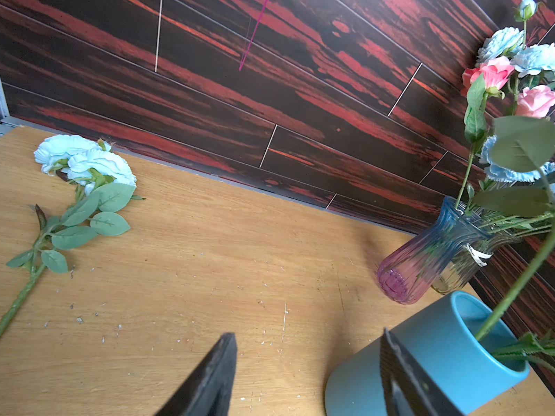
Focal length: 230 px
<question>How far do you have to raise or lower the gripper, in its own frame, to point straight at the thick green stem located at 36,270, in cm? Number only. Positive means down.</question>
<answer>+8.3</answer>
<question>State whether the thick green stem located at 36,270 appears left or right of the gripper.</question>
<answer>left</answer>
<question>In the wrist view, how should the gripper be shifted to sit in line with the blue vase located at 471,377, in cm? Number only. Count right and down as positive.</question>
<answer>+13.1, +10.2</answer>
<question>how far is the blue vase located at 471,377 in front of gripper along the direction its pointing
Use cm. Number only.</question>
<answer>4.4</answer>
